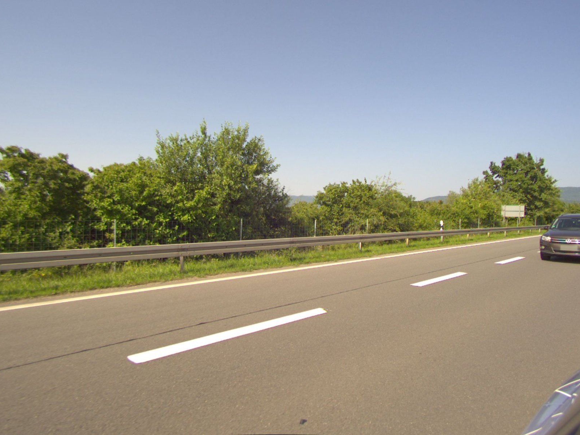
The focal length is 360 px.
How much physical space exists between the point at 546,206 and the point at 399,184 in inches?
1347

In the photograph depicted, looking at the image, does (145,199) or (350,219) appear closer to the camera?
(145,199)

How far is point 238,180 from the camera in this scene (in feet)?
40.1

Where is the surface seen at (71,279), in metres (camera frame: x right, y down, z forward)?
(-4.98, 1.36, 8.07)

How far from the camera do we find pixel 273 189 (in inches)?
635

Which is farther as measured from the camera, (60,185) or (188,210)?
(188,210)

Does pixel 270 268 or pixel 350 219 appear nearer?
pixel 270 268

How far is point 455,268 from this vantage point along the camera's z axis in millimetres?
10667

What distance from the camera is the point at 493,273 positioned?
9.77m

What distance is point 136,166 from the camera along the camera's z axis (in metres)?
11.7

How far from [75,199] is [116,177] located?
1.41 metres

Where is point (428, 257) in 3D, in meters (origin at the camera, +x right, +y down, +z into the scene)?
(5.13, 1.44, 13.57)

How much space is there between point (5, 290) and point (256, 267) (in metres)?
5.80

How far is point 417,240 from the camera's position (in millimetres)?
20142

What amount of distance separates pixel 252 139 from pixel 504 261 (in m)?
9.55

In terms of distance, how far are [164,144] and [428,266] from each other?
9.48 m

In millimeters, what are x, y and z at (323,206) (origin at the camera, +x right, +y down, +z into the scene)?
(1892, -597, 20849)

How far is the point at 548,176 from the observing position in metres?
42.6

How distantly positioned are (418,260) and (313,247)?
448 cm

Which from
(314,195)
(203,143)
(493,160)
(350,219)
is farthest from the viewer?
(493,160)

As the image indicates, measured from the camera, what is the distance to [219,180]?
12.3 m

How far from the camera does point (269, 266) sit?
1081 centimetres

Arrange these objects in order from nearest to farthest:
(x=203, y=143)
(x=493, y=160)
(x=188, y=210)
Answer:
(x=188, y=210) < (x=203, y=143) < (x=493, y=160)
